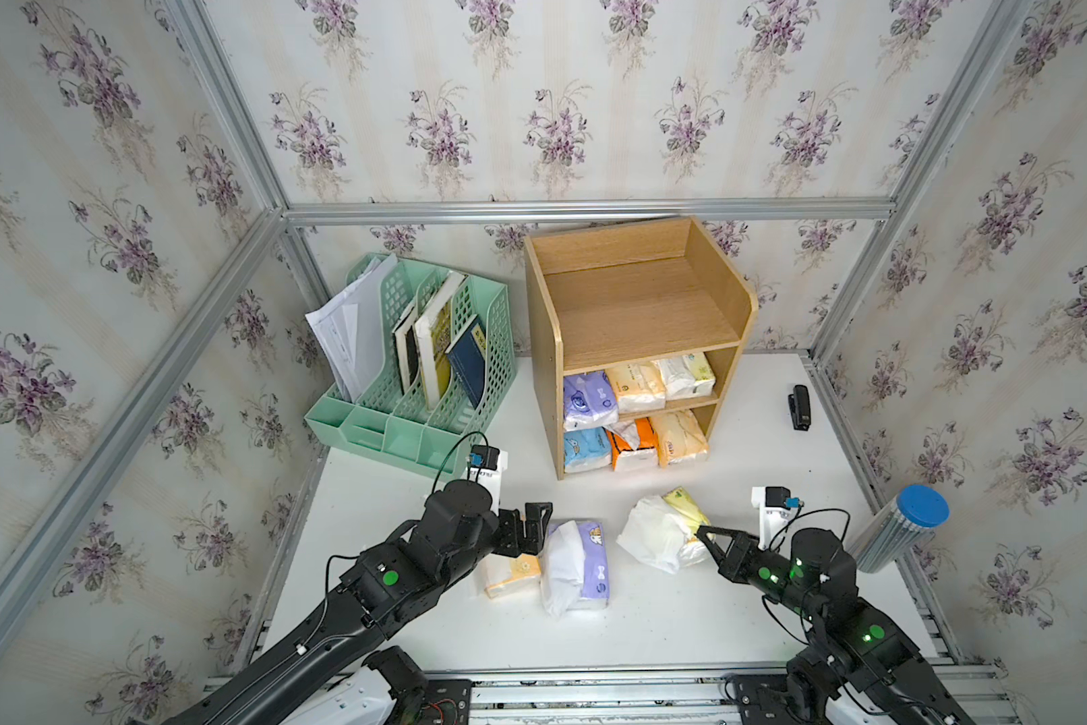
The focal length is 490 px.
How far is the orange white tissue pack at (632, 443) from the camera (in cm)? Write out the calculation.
Actual size ≈ 10.4 cm
Edge pixels: (605, 443), (659, 443)
Apparent size = 659 - 605 = 54 px
Depth = focal length * actual size / apparent size = 490 * 10.4 / 54 = 94.4 cm
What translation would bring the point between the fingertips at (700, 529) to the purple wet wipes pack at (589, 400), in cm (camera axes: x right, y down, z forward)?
-17.2, -20.3, 7.7
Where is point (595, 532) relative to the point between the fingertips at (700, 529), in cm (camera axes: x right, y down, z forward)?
-16.2, 3.1, 9.6
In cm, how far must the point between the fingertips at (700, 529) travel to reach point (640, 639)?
21.9
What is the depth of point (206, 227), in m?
0.790
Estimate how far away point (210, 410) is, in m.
0.800
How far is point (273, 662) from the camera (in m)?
0.448
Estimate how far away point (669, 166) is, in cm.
93.4
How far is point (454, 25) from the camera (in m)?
0.758
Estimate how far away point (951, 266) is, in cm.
86.0
